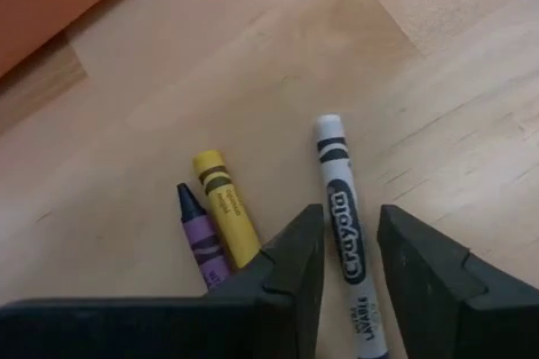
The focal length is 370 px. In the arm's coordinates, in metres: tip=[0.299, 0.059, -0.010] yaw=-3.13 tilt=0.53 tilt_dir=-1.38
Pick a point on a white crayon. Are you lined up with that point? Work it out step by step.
White crayon: at (345, 222)
Spot straight below the gripper: (354, 221)
Error right in the picture ≈ -0.003 m
Error up in the picture ≈ 0.000 m
Picture right, in the arm's axes = (cos(yaw), sin(yaw)) = (cos(-3.13), sin(-3.13)) = (-1.000, -0.012)
Picture up, in the arm's axes = (-sin(yaw), cos(yaw)) = (0.012, -1.000)
Move = error right · picture right + error up · picture up = -0.003 · (-1.000, -0.012) + 0.000 · (0.012, -1.000) = (0.003, 0.000) m
New position = tip + move = (0.299, 0.059) + (0.003, 0.000) = (0.302, 0.059) m
Distance to move = √(0.003² + 0.000²) = 0.003 m
Lined up (within 0.02 m)? 0.003 < 0.02, so yes
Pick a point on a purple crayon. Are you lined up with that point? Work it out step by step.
Purple crayon: at (199, 238)
Spot straight below the gripper: (354, 221)
Error right in the picture ≈ -0.046 m
Error up in the picture ≈ -0.005 m
Picture right, in the arm's axes = (cos(yaw), sin(yaw)) = (cos(-3.13), sin(-3.13)) = (-1.000, -0.012)
Picture up, in the arm's axes = (-sin(yaw), cos(yaw)) = (0.012, -1.000)
Move = error right · picture right + error up · picture up = -0.046 · (-1.000, -0.012) + (-0.005) · (0.012, -1.000) = (0.046, 0.006) m
New position = tip + move = (0.299, 0.059) + (0.046, 0.006) = (0.345, 0.065) m
Distance to move = √(0.046² + 0.006²) = 0.046 m
Lined up (within 0.02 m)? 0.046 ≥ 0.02, so no
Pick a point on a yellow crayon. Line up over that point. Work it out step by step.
Yellow crayon: at (226, 205)
Spot straight below the gripper: (354, 221)
Error right in the picture ≈ -0.038 m
Error up in the picture ≈ 0.004 m
Picture right, in the arm's axes = (cos(yaw), sin(yaw)) = (cos(-3.13), sin(-3.13)) = (-1.000, -0.012)
Picture up, in the arm's axes = (-sin(yaw), cos(yaw)) = (0.012, -1.000)
Move = error right · picture right + error up · picture up = -0.038 · (-1.000, -0.012) + 0.004 · (0.012, -1.000) = (0.038, -0.004) m
New position = tip + move = (0.299, 0.059) + (0.038, -0.004) = (0.337, 0.055) m
Distance to move = √(0.038² + (-0.004)²) = 0.038 m
Already lined up (within 0.02 m)? 0.038 ≥ 0.02, so no
